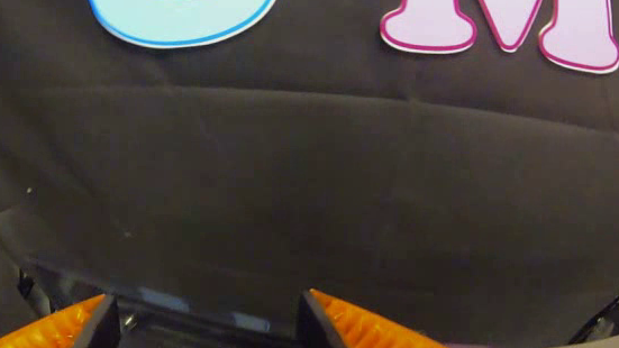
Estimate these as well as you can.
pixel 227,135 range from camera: 50.1 centimeters
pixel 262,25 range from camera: 41.0 centimeters
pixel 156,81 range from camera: 47.0 centimeters
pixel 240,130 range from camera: 49.3 centimeters
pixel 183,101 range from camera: 48.2 centimeters
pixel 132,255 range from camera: 69.3 centimeters
